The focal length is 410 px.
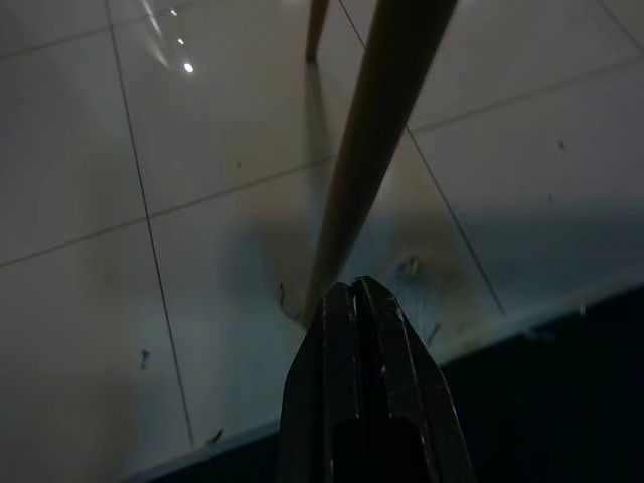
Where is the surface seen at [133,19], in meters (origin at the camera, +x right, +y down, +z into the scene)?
(-0.518, -0.587, 1.088)

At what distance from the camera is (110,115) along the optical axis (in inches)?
38.13

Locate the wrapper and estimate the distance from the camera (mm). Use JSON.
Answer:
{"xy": [412, 267], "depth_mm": 818}

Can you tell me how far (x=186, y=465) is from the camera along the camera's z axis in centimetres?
69.1

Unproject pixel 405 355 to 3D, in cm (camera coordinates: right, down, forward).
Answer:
(1.4, 2.2, 7.9)

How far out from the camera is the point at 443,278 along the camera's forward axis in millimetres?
810

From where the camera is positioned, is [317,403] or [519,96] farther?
[519,96]

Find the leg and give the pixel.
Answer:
(362, 150)

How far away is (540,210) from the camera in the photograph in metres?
0.856

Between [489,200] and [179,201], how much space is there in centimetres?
65.0

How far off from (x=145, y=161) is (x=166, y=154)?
4.9 centimetres

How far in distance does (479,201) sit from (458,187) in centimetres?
5.2

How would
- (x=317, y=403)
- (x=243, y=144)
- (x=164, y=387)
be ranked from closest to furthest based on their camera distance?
(x=317, y=403)
(x=164, y=387)
(x=243, y=144)

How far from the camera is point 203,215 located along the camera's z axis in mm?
863

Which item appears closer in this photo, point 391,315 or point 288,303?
point 391,315

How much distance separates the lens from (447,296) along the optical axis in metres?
0.796

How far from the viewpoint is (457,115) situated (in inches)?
37.00

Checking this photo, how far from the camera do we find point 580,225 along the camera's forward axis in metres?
0.844

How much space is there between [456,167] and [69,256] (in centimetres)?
82.8
